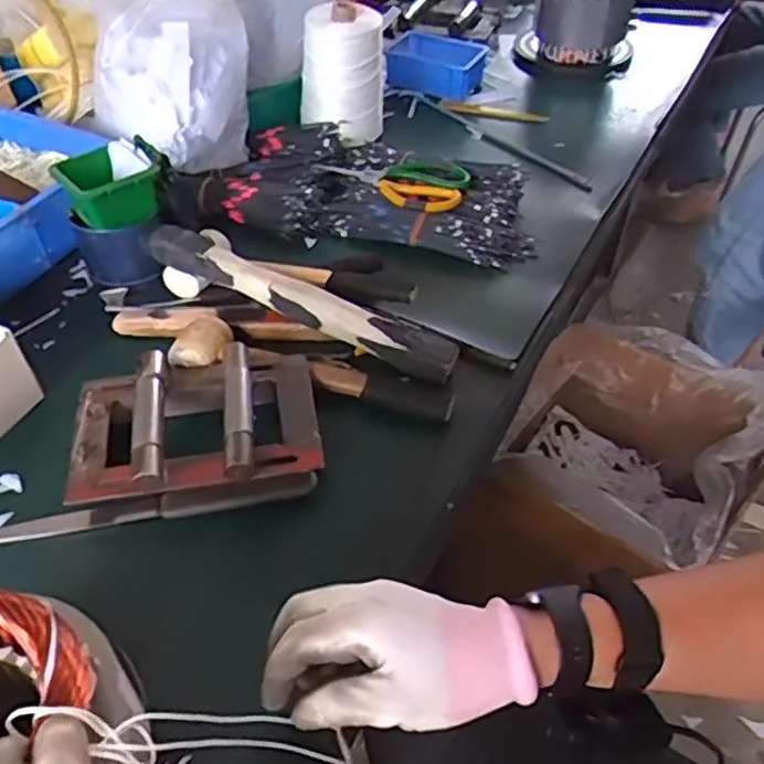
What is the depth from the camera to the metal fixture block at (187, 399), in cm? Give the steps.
Edge pixels: (73, 435), (314, 402)
True size parallel to the image plane ≈ 20.1 cm
Apparent size = √((314 − 73)² + (435 − 402)²) = 243 px
Focal length ≈ 700 px
Distance from the camera = focal length × true size / apparent size = 700 × 20.1 / 243 = 57.9 cm
